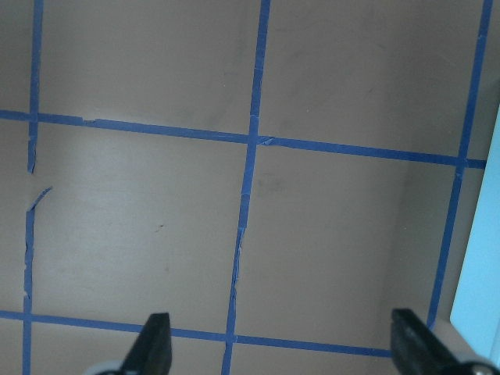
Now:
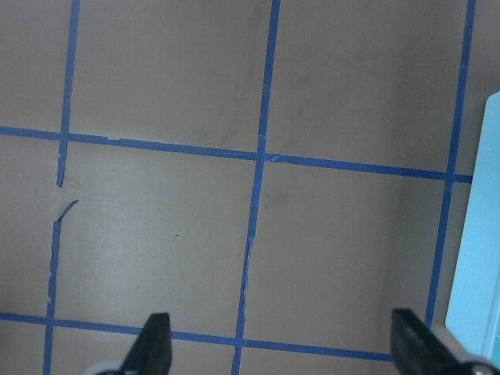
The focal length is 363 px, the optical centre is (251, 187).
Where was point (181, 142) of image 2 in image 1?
[164, 123]
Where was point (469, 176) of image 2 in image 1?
[483, 161]
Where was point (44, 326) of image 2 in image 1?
[21, 321]
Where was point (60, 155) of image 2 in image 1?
[30, 138]
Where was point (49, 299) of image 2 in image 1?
[25, 293]
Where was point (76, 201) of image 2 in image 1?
[50, 188]
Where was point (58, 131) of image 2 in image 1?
[27, 111]
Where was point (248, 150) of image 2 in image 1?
[238, 132]
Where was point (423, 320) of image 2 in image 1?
[425, 318]
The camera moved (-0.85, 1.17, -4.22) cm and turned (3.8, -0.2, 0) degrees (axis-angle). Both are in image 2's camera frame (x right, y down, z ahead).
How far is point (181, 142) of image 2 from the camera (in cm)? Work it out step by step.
Same point in image 1: (164, 123)
Lens distortion: small
Without the rotation = (164, 123) rotated by (-3.8, 0.2, 0) degrees = (166, 148)
Parallax in x = 166 − 181 = -15 px
Pixels from centre = 166 − 251 = -85 px
Depth = (focal length × move right − pixels from centre × move ahead) / parallax = (363 × (-0.85) − (-85) × (-4.22)) / (-15) = (-308.55 − 358.7) / (-15) = -667.25 / (-15) = 44.5 cm
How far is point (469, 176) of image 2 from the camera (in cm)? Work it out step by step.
Same point in image 1: (483, 161)
Lens distortion: small
Without the rotation = (483, 161) rotated by (-3.8, 0.2, 0) degrees = (484, 185)
Parallax in x = 484 − 469 = 15 px
Pixels from centre = 484 − 251 = 233 px
Depth = (focal length × move right − pixels from centre × move ahead) / parallax = (363 × (-0.85) − 233 × (-4.22)) / 15 = (-308.55 − (-983.26)) / 15 = 674.71 / 15 = 45.0 cm
